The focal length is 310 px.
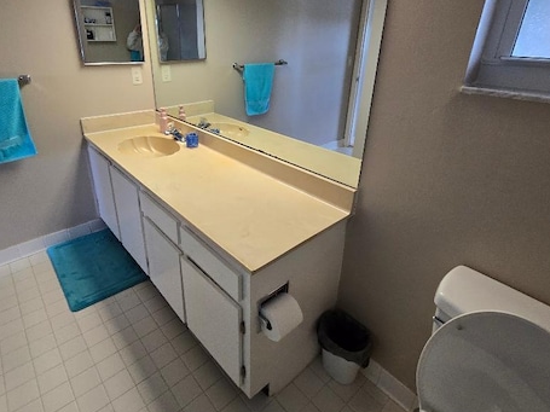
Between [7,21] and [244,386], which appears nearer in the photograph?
[244,386]

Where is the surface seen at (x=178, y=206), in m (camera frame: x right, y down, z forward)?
(-0.42, -0.01, 1.34)

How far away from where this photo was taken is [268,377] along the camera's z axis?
4.69 feet

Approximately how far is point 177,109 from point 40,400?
73.0 inches

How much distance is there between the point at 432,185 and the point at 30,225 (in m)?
2.59

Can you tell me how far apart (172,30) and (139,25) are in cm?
26

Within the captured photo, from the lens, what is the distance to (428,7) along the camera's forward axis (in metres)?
0.92

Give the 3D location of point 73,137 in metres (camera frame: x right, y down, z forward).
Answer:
(-1.47, -0.50, 2.14)

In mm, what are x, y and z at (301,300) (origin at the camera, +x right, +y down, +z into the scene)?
(106, 391, 1378)

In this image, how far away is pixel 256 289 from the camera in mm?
1103

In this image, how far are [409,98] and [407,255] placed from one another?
61 cm

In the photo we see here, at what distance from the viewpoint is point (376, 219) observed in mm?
1323

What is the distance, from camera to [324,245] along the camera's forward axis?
136cm

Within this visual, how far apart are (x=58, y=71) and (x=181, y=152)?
99 cm

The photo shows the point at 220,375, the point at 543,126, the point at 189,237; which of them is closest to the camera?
the point at 543,126

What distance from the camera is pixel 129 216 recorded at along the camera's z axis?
1863mm

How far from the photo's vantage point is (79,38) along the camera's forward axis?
1.89 meters

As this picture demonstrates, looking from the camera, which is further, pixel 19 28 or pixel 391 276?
pixel 19 28

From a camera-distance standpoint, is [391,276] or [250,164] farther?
[250,164]

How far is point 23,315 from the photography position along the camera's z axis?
72.3 inches

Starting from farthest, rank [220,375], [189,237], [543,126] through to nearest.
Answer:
[220,375], [189,237], [543,126]

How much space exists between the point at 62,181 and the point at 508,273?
2.63 m

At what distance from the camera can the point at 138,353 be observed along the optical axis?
1672 mm
